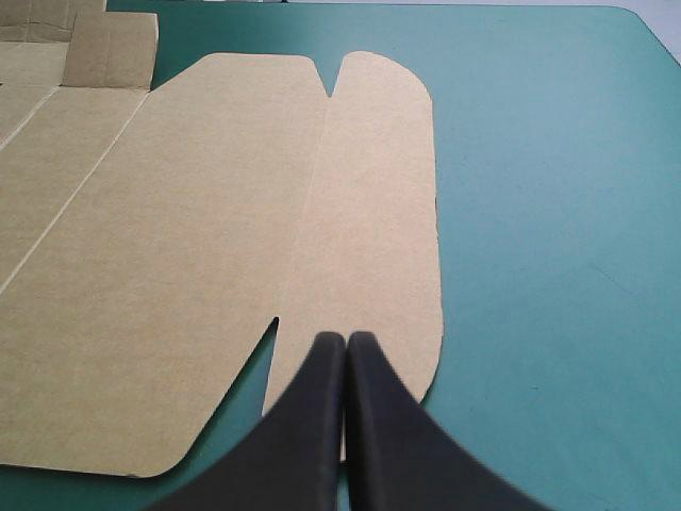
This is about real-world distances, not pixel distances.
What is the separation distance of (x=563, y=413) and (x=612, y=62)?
0.441 metres

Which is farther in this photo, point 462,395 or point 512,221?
point 512,221

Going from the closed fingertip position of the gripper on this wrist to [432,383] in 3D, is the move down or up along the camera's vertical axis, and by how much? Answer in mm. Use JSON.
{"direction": "down", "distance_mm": 52}

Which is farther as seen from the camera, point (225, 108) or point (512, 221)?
point (225, 108)

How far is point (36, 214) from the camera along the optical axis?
0.387 metres

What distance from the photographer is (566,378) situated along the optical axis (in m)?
0.292

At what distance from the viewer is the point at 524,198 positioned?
15.97 inches

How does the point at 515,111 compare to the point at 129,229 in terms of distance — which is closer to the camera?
the point at 129,229

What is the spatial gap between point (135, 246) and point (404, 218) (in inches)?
7.55

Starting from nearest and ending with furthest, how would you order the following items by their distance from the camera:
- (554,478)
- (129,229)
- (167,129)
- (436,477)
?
1. (436,477)
2. (554,478)
3. (129,229)
4. (167,129)

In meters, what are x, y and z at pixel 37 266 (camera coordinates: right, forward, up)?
(-0.200, 0.352, -0.024)

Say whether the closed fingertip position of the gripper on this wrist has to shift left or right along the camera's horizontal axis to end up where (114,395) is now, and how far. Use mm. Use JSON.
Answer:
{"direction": "left", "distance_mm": 121}

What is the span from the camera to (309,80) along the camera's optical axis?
1.801 feet

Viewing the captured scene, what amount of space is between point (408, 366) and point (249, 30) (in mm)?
491

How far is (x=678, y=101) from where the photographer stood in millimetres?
510

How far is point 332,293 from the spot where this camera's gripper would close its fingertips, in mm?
214

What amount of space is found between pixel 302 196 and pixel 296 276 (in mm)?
84

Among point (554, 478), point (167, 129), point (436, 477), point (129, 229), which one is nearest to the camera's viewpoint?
point (436, 477)

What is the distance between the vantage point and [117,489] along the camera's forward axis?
250mm

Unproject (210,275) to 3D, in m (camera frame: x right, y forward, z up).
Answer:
(-0.085, 0.346, -0.029)

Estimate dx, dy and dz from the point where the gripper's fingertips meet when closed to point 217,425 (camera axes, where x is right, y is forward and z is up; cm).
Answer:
(-6.4, 15.0, -6.8)

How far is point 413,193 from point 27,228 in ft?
0.928

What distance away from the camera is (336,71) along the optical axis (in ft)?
1.845

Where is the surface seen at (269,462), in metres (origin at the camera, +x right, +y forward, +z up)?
(-0.009, 0.070, -0.031)

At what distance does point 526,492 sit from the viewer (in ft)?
0.817

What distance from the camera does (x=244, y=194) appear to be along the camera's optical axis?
411 millimetres

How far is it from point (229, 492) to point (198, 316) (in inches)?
10.65
